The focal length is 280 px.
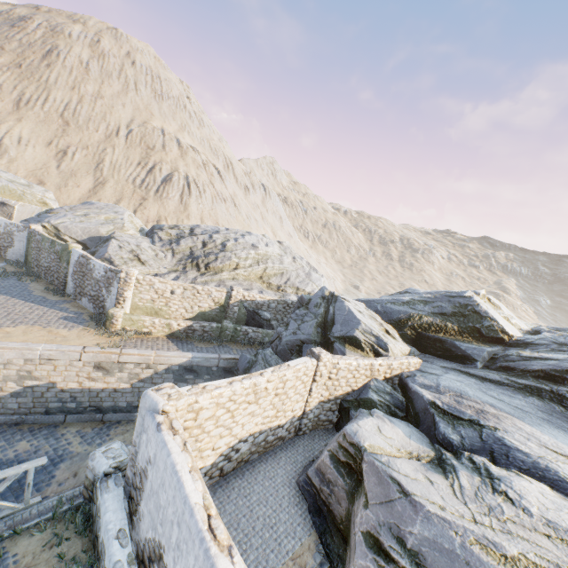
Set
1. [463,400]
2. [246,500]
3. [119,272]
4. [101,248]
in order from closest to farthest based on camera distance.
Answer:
[246,500], [463,400], [119,272], [101,248]

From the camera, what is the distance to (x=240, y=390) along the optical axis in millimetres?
7426

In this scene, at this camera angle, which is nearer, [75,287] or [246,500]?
[246,500]

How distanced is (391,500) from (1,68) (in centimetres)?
7934

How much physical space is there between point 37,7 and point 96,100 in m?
37.2

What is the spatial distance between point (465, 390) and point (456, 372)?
7.98ft

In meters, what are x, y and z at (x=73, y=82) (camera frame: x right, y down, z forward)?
(-41.08, -39.35, 55.34)

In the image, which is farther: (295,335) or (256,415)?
(295,335)

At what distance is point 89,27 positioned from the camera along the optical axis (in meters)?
68.2

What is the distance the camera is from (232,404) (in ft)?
24.1

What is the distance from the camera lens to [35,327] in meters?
13.3

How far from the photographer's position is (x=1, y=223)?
22.0 meters

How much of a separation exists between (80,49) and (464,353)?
89141 mm

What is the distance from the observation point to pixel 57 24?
204 feet

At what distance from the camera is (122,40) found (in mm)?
72000

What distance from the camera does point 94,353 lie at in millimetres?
12430

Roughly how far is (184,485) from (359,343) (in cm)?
1034

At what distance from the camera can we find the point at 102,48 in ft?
213

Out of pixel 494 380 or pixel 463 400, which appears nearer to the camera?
pixel 463 400

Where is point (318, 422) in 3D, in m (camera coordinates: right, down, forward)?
(1.34, 5.44, 11.12)

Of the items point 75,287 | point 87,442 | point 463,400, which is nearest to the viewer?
point 463,400

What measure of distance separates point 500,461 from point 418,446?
2.04 m

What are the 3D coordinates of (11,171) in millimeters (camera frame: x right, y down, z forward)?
(-37564, -15504, 39219)
